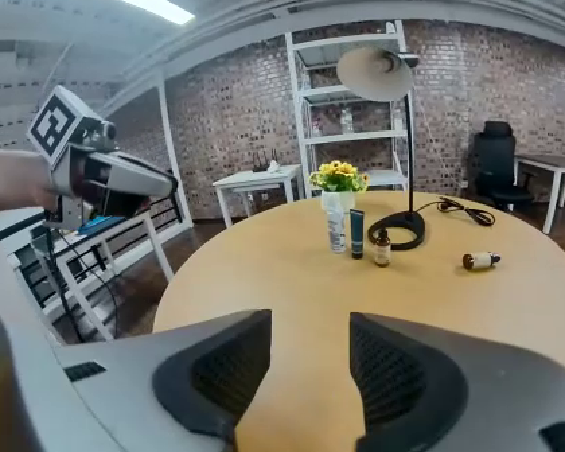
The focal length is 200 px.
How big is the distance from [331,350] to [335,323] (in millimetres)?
48

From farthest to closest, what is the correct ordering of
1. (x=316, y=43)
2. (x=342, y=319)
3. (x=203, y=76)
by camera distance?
(x=203, y=76) > (x=316, y=43) > (x=342, y=319)

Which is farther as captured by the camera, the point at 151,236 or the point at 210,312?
the point at 151,236

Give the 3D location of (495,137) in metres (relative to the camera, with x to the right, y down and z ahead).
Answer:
(2.160, -0.890, 1.283)

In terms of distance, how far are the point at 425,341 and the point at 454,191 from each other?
281.3cm

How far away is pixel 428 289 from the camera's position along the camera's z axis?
0.948 feet

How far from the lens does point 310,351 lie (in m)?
0.253

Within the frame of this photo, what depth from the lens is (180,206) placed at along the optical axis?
326.8 cm

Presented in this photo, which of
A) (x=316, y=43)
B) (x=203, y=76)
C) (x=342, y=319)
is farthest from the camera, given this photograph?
(x=203, y=76)

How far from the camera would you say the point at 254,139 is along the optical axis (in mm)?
2551

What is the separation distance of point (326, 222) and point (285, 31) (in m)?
2.597

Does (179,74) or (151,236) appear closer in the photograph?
(151,236)

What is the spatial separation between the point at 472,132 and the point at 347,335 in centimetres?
277.9

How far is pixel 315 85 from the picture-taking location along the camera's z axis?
2029 mm

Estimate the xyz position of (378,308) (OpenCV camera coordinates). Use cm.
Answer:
(14.9, 13.5, 28.9)

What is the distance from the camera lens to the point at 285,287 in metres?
0.394

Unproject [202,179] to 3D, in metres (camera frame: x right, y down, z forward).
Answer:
(-1.254, -0.702, 3.067)

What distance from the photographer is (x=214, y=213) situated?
3.247 m

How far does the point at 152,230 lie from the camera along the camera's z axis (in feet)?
5.069

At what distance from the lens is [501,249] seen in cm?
30.1

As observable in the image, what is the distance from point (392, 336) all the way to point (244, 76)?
2.999m

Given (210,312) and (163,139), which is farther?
(163,139)

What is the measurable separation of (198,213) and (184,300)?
321.2 centimetres
